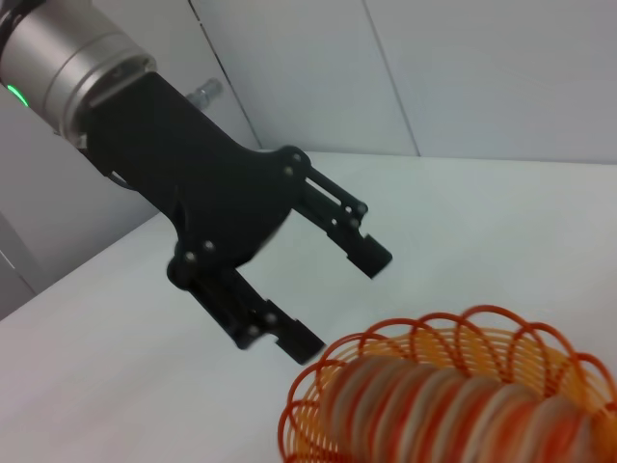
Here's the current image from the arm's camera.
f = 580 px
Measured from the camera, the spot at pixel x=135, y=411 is 47.4 cm away.
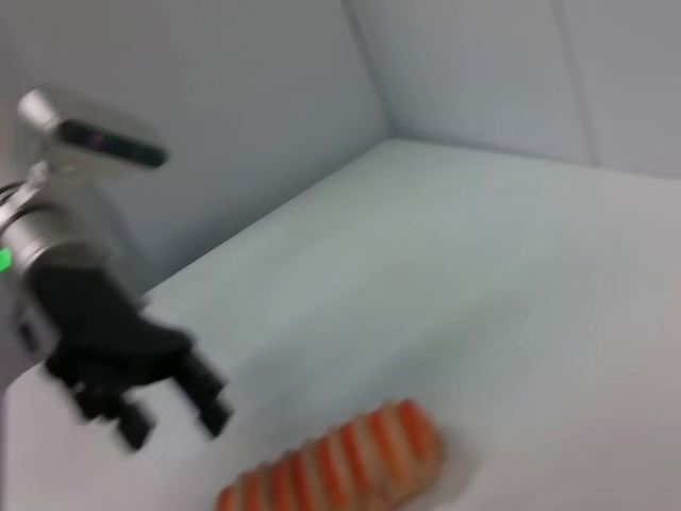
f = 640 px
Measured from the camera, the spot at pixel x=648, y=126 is 52.0 cm away.
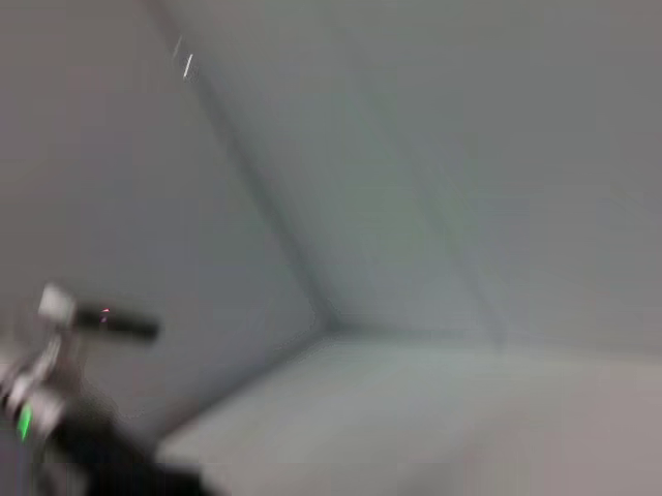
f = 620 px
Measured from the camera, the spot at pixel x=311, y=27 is 70.5 cm away.
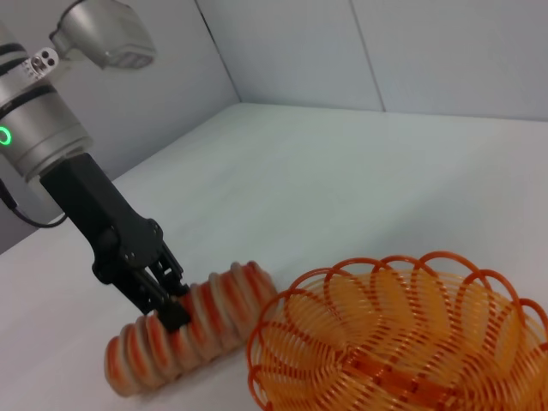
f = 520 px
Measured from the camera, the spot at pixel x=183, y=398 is 37.8 cm away.
